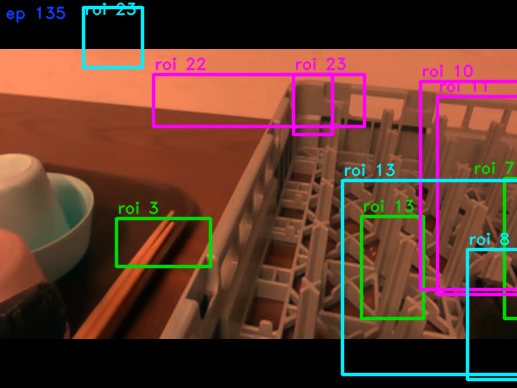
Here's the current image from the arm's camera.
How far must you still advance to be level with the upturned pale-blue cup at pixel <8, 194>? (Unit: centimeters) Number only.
17.9

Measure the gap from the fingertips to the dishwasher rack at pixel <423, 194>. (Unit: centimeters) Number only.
39.7

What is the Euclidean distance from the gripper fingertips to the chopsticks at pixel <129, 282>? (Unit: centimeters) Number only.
23.7

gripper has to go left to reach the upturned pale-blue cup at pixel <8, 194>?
yes

